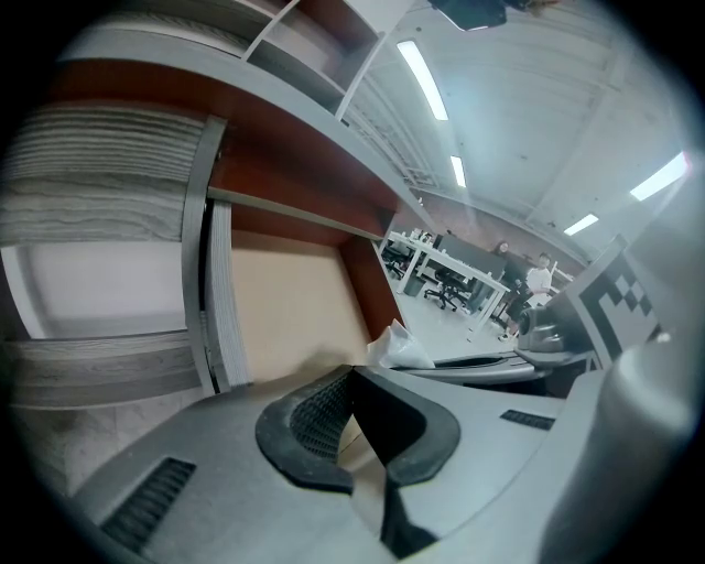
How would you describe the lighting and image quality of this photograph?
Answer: The scene is brightly lit from overhead, but the image is somewhat soft, with strong fisheye distortion and dark corners.
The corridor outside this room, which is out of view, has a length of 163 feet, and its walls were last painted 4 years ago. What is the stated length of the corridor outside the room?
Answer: 163 feet
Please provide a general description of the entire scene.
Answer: The photograph shows a wide, distorted view past a gripper with dark fingers towards wood-grain furniture with reddish-brown and beige interior surfaces. In the background is a large room with white tables, office chairs and people, beneath long ceiling lights.
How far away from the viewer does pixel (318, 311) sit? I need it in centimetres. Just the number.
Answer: 18.8
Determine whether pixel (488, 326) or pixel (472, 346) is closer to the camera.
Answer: pixel (472, 346)
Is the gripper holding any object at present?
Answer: No object is clearly held between the gripper's dark fingers.
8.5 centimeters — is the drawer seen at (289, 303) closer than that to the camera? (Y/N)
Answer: N
